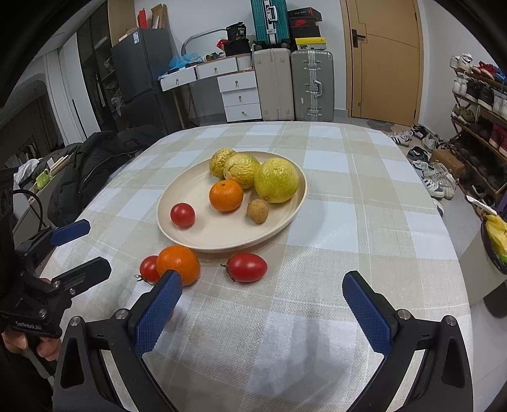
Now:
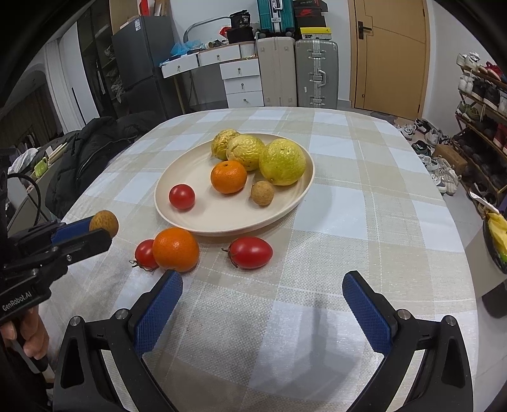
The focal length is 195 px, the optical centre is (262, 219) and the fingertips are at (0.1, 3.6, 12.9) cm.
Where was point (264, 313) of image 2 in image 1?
[260, 323]
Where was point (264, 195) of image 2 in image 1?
[259, 213]
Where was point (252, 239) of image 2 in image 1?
[248, 255]
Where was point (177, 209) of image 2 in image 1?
[178, 227]
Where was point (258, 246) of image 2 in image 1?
[254, 261]
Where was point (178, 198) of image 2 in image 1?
[179, 217]
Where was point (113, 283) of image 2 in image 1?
[117, 294]
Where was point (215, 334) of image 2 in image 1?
[216, 342]
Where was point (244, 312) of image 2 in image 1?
[241, 322]
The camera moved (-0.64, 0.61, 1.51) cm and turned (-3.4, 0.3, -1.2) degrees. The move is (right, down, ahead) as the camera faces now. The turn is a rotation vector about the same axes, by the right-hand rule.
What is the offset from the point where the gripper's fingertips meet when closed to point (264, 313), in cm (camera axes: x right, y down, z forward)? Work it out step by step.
Same point in image 1: (260, 323)
Lens distortion: too large to triangulate
Depth ≈ 15.9 cm
Right of the camera ≈ 0.2 cm
Down from the camera ≈ 8.3 cm
Offset = (right, down, depth) - fingertips = (0.2, 8.3, 15.9) - (0.1, 3.6, 12.9) = (0.1, 4.7, 3.0) cm
Is that point where the fingertips would close? no
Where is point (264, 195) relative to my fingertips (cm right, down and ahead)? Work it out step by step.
Same point in image 1: (259, 213)
Lens distortion: small
Corrected for the turn = (259, 213) rotated by (3.4, -0.3, 1.2) degrees = (258, 201)
Shift in x = 258 - 264 = -6 px, too small to triangulate
Depth ≈ 22.8 cm
Right of the camera = (x - centre x) · depth / focal length = (264 - 262) · 22.8 / 195 = 0.2 cm
Down from the camera = (y - centre y) · depth / focal length = (195 - 219) · 22.8 / 195 = -2.8 cm
Offset = (right, down, depth) - fingertips = (0.2, -2.8, 22.8) - (0.1, 3.6, 12.9) = (0.1, -6.4, 9.9) cm
Is that point where the fingertips would close? no
